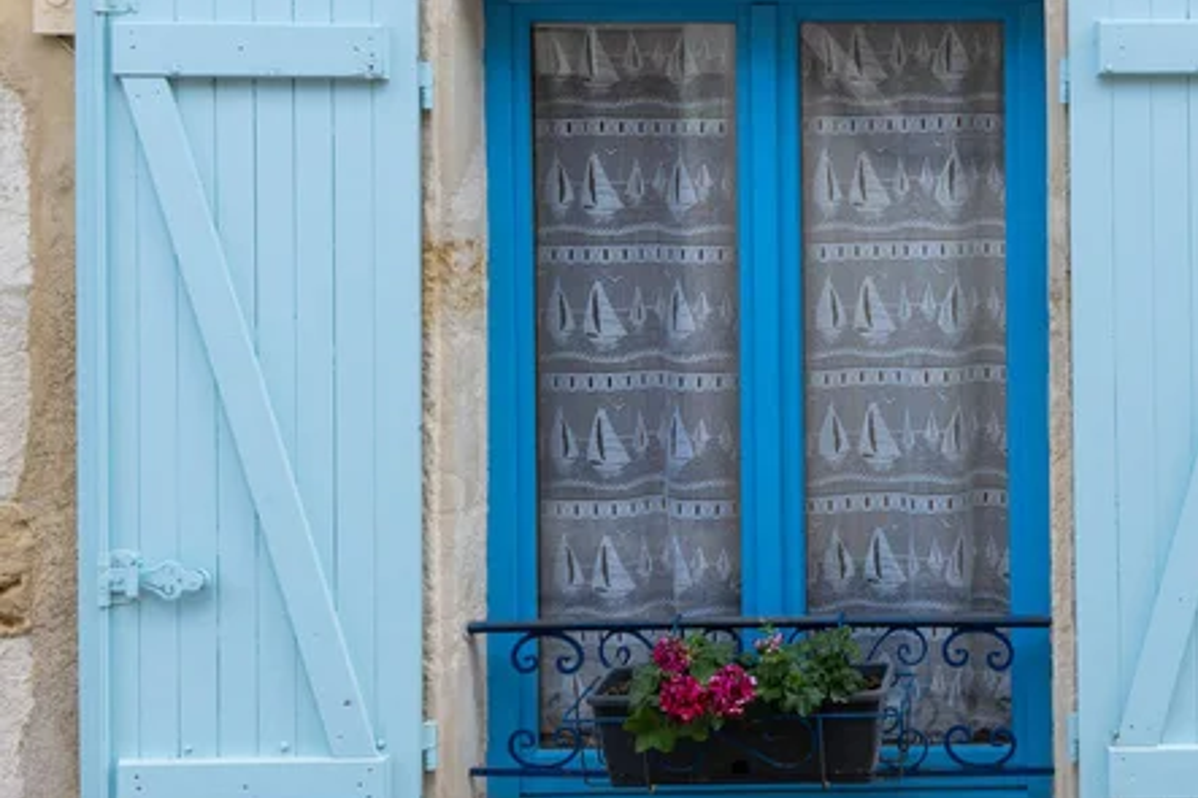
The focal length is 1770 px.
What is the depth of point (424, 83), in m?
3.248
